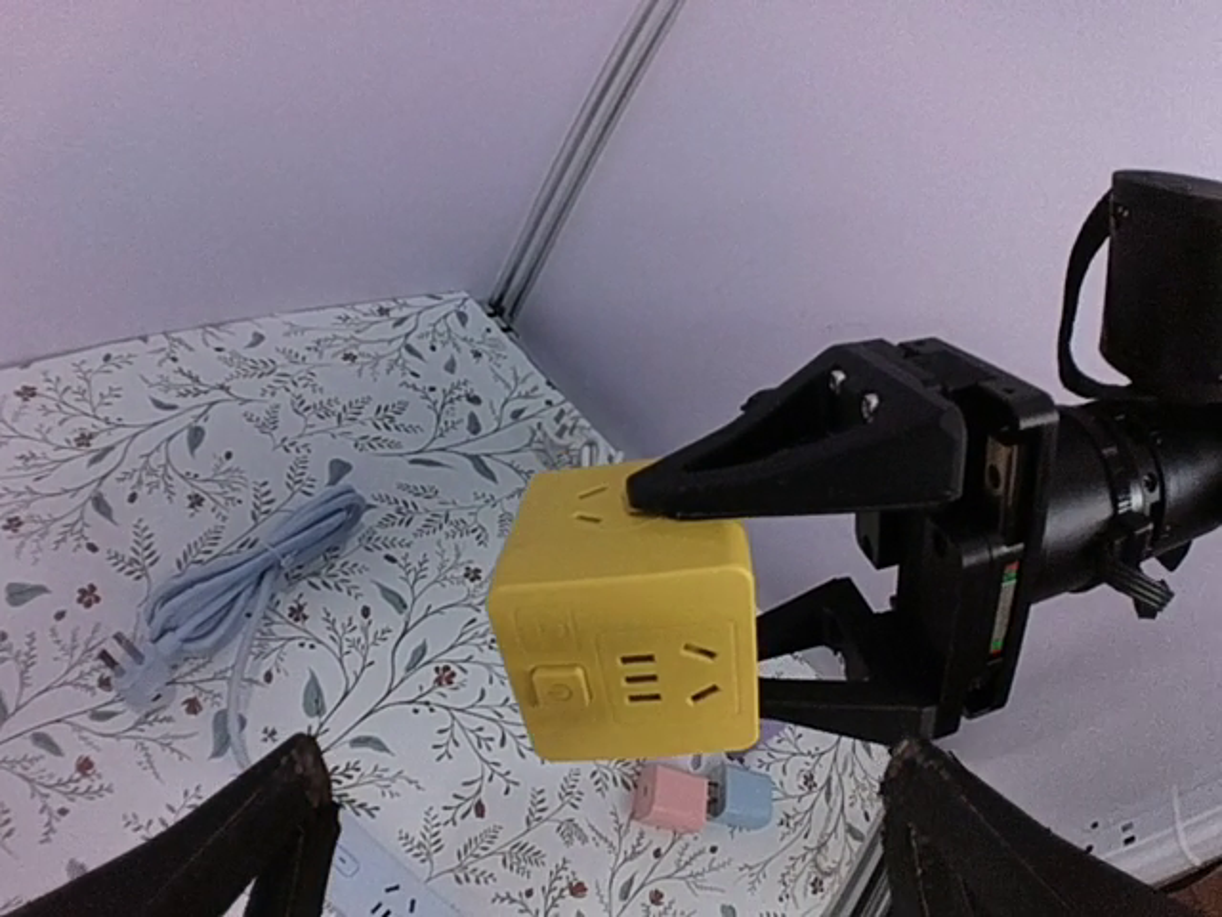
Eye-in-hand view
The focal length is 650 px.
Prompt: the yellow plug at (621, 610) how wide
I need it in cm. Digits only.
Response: 5.8

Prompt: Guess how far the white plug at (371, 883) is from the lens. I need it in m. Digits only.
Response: 0.269

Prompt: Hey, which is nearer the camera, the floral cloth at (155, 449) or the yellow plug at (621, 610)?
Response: yellow plug

